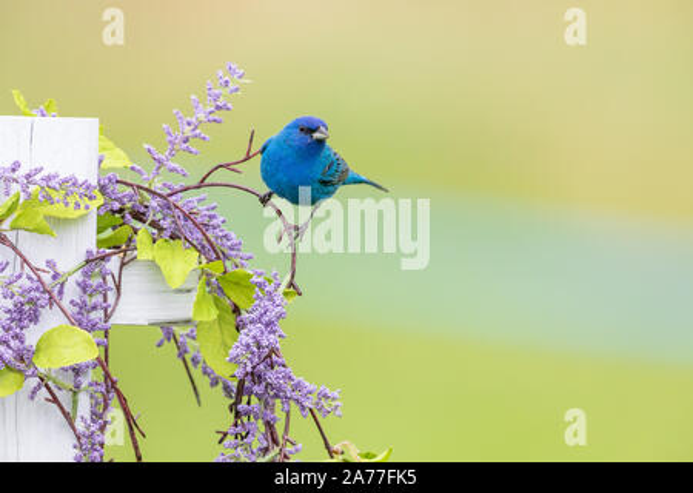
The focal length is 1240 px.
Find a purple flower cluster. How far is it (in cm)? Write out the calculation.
Position in the image: (188, 205)
Endpoints: (168, 236), (228, 63)
Span in pixels = √((228 - 168)² + (236 - 63)²) = 183 px
Physical span ≈ 13.7 cm
Depth = focal length · physical span / span in pixels = 1240 · 13.7 / 183 = 92.8 cm
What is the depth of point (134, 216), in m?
0.948
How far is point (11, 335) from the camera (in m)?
0.846
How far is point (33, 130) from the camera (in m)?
0.886
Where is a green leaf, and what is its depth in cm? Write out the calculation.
Position in the image: (60, 204)
Endpoints: (20, 204), (100, 204)
Span in pixels = 100 - 20 = 80 px
Physical span ≈ 5.7 cm
Depth = focal length · physical span / span in pixels = 1240 · 5.7 / 80 = 88.3 cm
